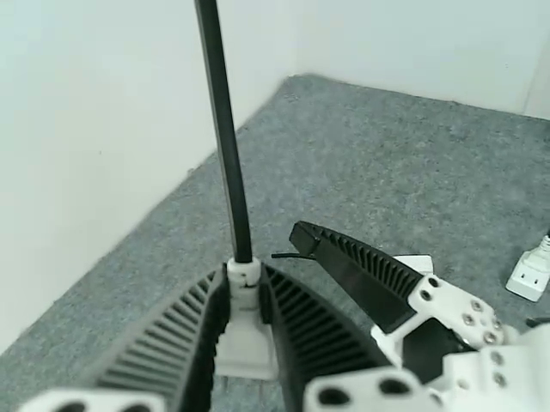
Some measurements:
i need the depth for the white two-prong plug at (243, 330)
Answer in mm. 126 millimeters
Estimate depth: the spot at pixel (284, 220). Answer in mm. 523 millimeters
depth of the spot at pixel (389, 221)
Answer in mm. 496 millimeters
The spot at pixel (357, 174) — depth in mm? 560 millimeters
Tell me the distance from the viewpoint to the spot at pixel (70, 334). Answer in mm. 458 millimeters
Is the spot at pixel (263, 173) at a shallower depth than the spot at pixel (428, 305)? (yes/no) no
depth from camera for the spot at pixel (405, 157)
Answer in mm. 567 millimeters
